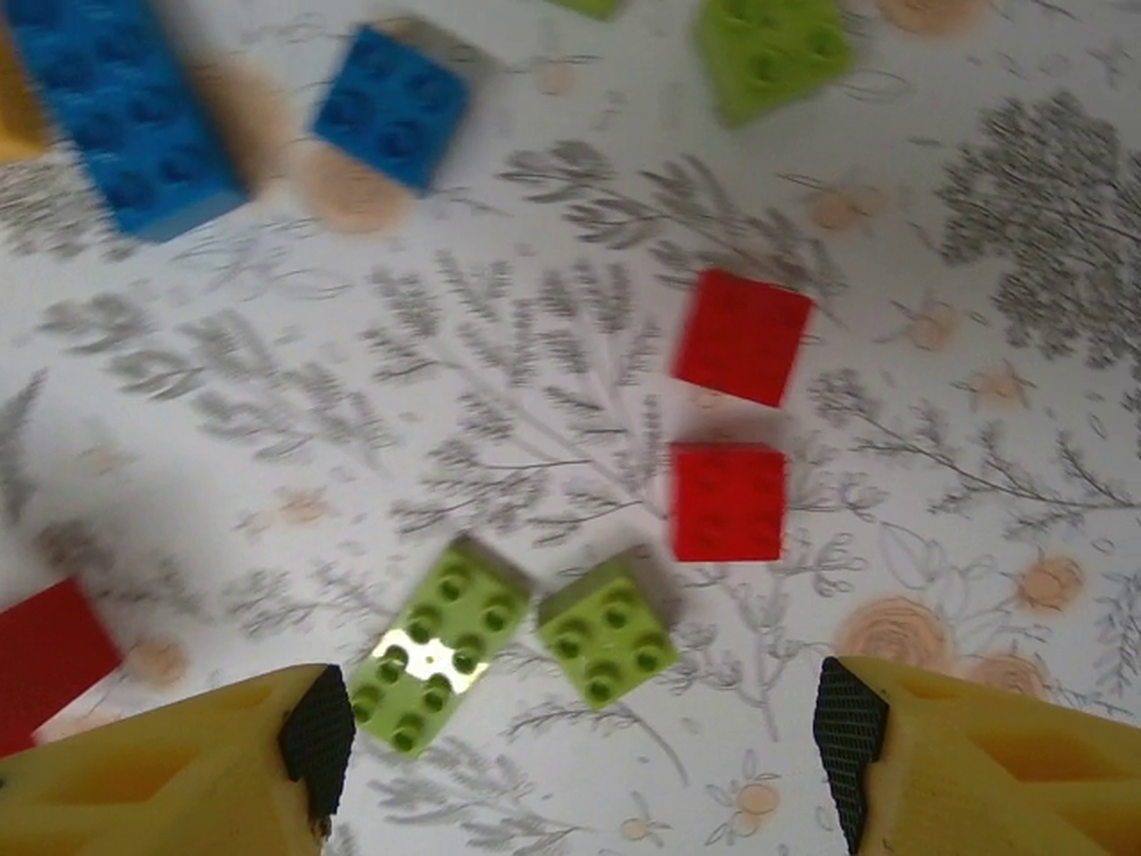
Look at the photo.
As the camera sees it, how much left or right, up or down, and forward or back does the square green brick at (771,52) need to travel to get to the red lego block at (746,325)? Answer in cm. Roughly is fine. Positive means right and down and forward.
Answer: (-1, +7, +1)
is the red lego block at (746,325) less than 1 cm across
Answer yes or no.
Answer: No
